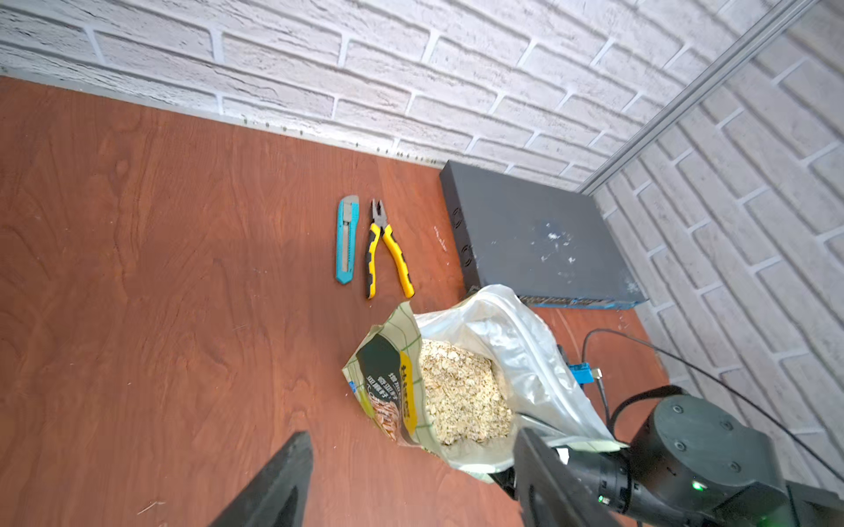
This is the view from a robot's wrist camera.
**Along the direction of approach, how far does the open pouch @ (388, 388) lie ahead of the tips? Tell me briefly.**
Roughly 4.2 inches.

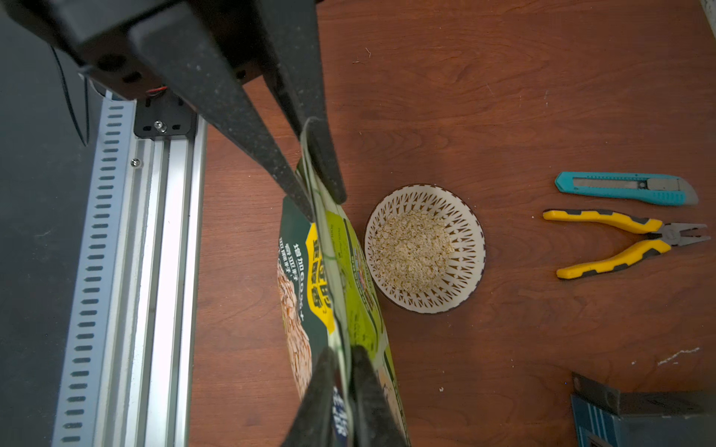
**Along the direction of approach, how far does the breakfast bowl @ (466, 278) lie ahead of the tips? Tell me briefly.**
Roughly 5.2 inches.

